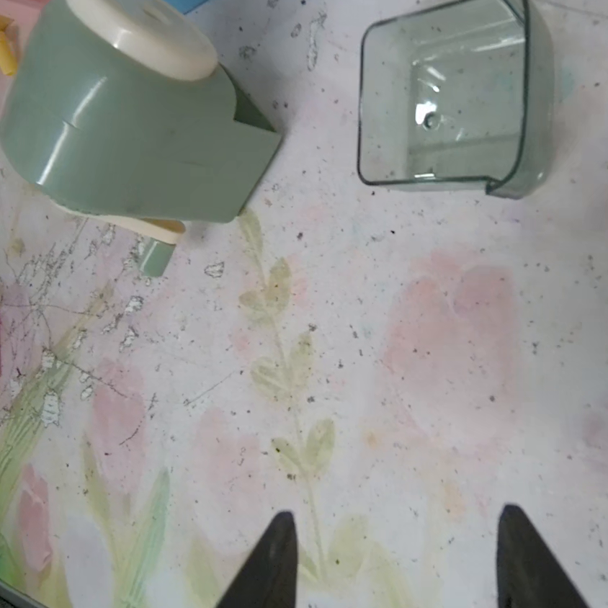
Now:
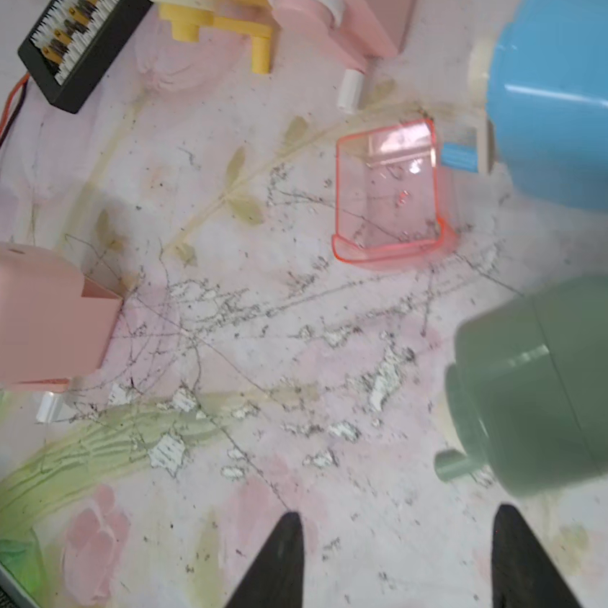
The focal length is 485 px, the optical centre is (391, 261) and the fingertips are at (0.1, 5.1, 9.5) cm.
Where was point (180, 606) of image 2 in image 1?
[89, 526]
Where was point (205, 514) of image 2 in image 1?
[81, 439]
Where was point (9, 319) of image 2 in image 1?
out of view
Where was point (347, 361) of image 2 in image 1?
[120, 249]
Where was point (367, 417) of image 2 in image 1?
[142, 282]
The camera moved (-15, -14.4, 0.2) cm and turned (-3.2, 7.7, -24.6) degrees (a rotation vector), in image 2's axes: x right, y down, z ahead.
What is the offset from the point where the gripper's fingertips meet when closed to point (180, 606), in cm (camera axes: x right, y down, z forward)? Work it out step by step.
Match in image 1: (89, 526)
Lens distortion: small
Without the rotation = (89, 526) rotated by (3.2, -7.7, 24.6) degrees = (-90, 345)
Parallax in x = -90 - 180 = -270 px
Pixels from centre = -90 - 391 = -481 px
Depth = (focal length * move right - pixels from centre * move ahead) / parallax = (485 * (-15) - (-481) * 0.2) / (-270) = (-7275 - (-96.2)) / (-270) = -7178.8 / (-270) = 26.6 cm
Right of the camera ~ -11.6 cm
Down from the camera ~ 17.7 cm
From the fingertips = (right, down, depth) - fingertips = (-11.6, 17.7, 26.6) - (0.1, 5.1, 9.5) = (-11.7, 12.6, 17.1) cm
Would the fingertips close on that exact spot? no
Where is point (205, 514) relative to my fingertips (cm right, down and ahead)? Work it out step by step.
Match in image 1: (81, 439)
Lens distortion: small
Without the rotation = (81, 439) rotated by (3.2, -7.7, 24.6) degrees = (-61, 255)
Parallax in x = -61 - 205 = -266 px
Pixels from centre = -61 - 391 = -452 px
Depth = (focal length * move right - pixels from centre * move ahead) / parallax = (485 * (-15) - (-452) * 0.2) / (-266) = (-7275 - (-90.4)) / (-266) = -7184.6 / (-266) = 27.0 cm
Right of the camera ~ -10.3 cm
Down from the camera ~ 13.2 cm
From the fingertips = (right, down, depth) - fingertips = (-10.3, 13.2, 27.0) - (0.1, 5.1, 9.5) = (-10.4, 8.1, 17.5) cm
Would the fingertips close on that exact spot? no
